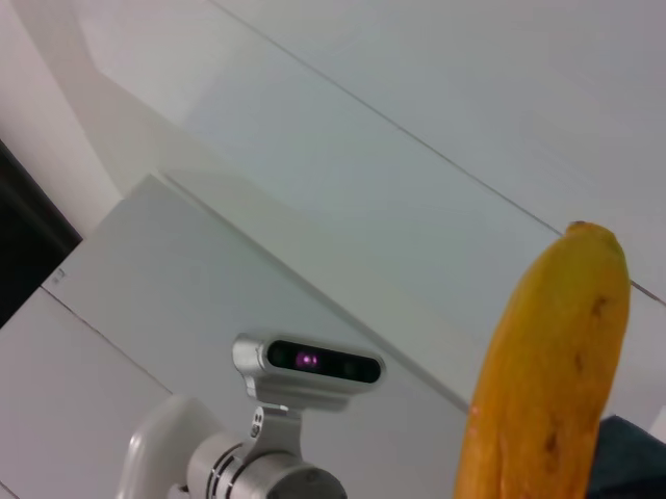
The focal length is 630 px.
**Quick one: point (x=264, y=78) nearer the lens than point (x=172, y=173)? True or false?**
true

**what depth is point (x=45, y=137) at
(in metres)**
1.94 meters or so.

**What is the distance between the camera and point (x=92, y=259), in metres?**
That's 1.44 meters.

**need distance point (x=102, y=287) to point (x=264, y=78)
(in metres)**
Around 0.86 meters, point to point.

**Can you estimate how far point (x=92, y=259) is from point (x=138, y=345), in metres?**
My estimate is 0.23 meters.

